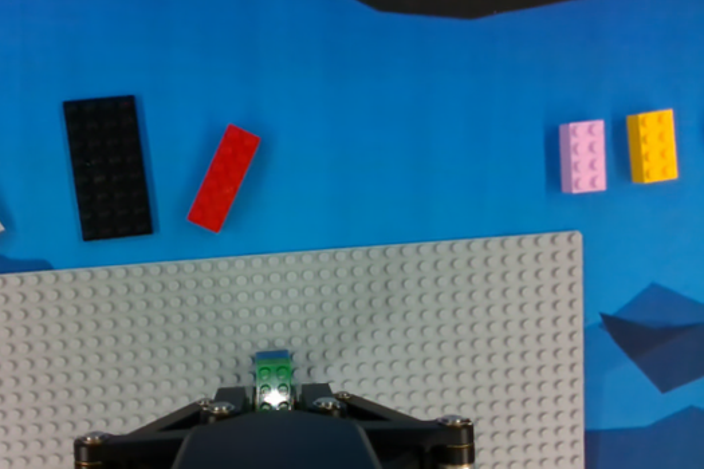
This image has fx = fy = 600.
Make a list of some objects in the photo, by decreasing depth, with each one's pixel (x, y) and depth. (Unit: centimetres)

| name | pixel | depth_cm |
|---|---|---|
| yellow lego brick | [652, 138] | 27.9 |
| pink lego brick | [582, 144] | 27.8 |
| red lego brick | [231, 161] | 27.2 |

